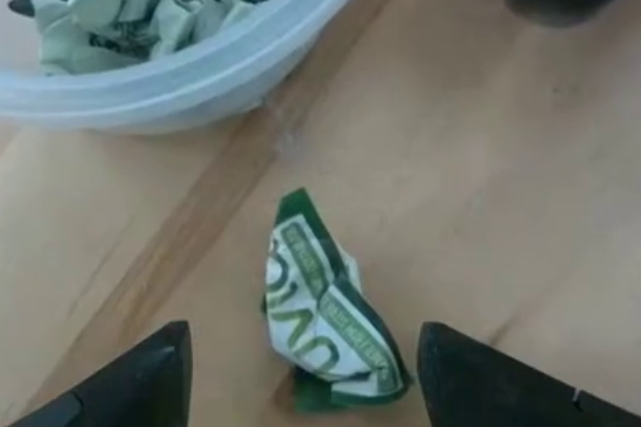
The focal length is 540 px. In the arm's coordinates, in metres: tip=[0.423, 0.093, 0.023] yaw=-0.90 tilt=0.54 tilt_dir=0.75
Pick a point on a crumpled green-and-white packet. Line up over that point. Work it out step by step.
Crumpled green-and-white packet: at (328, 322)
Spot straight below the gripper: (305, 345)
Gap right in the image ≈ 0.005 m
Gap up in the image ≈ 0.005 m
Image right, in the arm's axes = (cos(yaw), sin(yaw)) = (cos(-0.90), sin(-0.90)) = (0.622, -0.783)
Image up, in the arm's axes = (-sin(yaw), cos(yaw)) = (0.783, 0.622)
Move = gap right · image right + gap up · image up = 0.005 · (0.622, -0.783) + 0.005 · (0.783, 0.622) = (0.007, -0.001) m
New position = tip + move = (0.423, 0.093) + (0.007, -0.001) = (0.430, 0.092) m
Distance to move = √(0.007² + (-0.001)²) = 0.007 m
Lined up before the move (within 0.02 m)? 0.007 < 0.02, so yes
